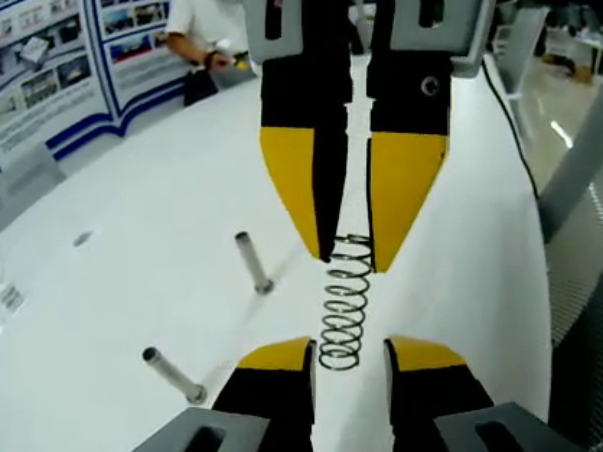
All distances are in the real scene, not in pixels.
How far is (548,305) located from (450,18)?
21.7 centimetres

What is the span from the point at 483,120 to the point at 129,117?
234.2 cm

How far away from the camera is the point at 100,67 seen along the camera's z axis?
1626mm

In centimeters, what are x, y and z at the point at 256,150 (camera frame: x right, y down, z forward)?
(-8.4, -13.4, 53.8)

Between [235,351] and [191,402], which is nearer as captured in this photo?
[191,402]

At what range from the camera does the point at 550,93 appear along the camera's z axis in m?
2.530

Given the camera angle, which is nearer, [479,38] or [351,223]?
[479,38]

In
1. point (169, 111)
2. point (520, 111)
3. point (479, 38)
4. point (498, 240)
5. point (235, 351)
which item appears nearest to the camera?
point (479, 38)

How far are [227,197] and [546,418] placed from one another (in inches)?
16.58

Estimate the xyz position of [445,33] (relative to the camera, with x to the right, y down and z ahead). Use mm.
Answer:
(35, -49, 60)

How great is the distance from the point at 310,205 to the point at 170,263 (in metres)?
0.275

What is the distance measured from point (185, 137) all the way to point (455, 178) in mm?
665

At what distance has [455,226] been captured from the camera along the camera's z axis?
27.0 cm

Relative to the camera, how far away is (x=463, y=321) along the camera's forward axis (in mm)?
190

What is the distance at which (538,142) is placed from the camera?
5.711 ft

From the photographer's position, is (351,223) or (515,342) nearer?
(515,342)

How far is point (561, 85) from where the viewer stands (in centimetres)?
267.8

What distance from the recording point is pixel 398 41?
0.218ft

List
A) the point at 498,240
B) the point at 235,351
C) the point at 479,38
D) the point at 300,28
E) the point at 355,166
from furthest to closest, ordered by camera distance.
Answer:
1. the point at 355,166
2. the point at 498,240
3. the point at 235,351
4. the point at 300,28
5. the point at 479,38

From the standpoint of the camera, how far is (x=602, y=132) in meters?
0.166

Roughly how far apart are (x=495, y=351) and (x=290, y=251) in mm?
202

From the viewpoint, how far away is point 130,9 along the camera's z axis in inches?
64.09

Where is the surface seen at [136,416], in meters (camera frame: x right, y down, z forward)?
(-0.132, 0.148, 0.177)
